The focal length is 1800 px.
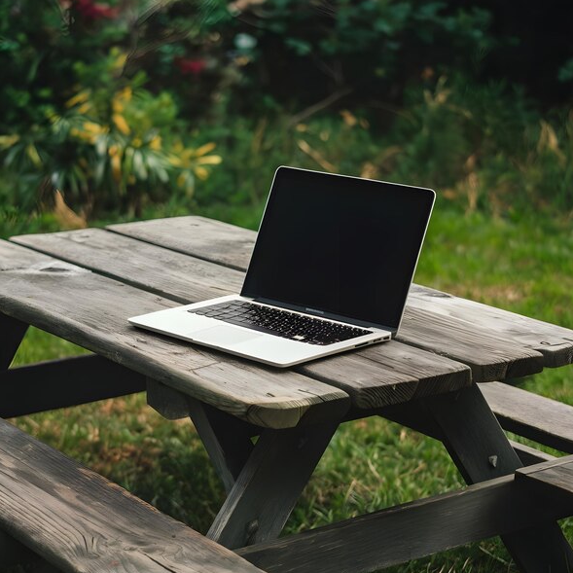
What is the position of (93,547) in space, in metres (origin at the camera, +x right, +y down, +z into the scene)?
(-0.33, 0.44, 3.04)

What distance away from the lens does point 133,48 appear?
12396 mm

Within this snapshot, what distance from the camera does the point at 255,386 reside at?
3205 mm

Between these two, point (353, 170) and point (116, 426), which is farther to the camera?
point (353, 170)

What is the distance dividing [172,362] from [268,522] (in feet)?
1.28

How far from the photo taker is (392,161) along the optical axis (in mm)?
12298

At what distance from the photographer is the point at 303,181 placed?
4140 mm

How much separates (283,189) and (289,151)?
8055 mm

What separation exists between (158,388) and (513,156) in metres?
8.12

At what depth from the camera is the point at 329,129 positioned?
12719mm

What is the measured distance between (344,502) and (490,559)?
0.63 meters

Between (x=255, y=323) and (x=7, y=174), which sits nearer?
(x=255, y=323)

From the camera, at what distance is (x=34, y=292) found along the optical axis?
4244mm

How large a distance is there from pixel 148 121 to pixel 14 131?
818 mm

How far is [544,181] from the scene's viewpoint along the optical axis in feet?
36.1

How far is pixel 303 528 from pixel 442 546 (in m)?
1.36

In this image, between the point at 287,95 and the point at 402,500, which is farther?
the point at 287,95

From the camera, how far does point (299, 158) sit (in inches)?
476

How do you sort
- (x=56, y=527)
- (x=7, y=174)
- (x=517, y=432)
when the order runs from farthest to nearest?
(x=7, y=174), (x=517, y=432), (x=56, y=527)

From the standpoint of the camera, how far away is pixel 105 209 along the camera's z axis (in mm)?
10635

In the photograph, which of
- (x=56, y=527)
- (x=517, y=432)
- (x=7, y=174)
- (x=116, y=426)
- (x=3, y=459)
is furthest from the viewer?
(x=7, y=174)

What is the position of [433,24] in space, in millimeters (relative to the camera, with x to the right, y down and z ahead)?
(1088, -1939, 13315)

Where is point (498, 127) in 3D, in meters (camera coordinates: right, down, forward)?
(1.37, -1.03, 11.64)
